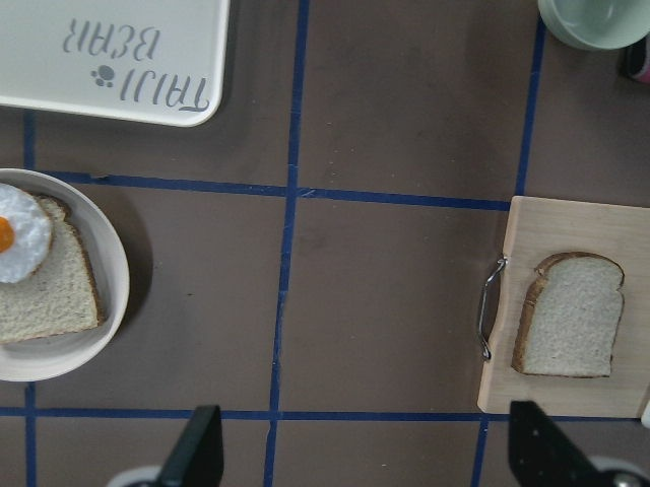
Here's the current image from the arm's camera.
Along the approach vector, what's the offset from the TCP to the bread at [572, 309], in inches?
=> ~12.9 in.
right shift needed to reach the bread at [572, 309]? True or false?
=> True.
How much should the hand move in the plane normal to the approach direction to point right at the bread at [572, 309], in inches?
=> Right by 9.5 in, down by 1.9 in.
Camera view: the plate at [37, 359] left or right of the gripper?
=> Left.
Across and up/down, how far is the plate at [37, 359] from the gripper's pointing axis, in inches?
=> Left by 11.5 in, down by 3.4 in.
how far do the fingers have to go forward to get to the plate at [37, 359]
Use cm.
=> ~28.3 cm.
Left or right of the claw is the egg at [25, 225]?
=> Left.
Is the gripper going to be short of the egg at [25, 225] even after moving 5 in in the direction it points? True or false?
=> True.
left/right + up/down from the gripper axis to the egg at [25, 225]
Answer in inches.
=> Left by 11.0 in, up by 1.8 in.
